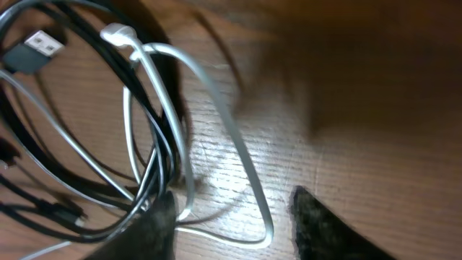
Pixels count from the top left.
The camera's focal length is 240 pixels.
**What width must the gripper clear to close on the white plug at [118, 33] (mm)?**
Probably around 11 mm.

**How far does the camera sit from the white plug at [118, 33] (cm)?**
Around 10.5 cm.

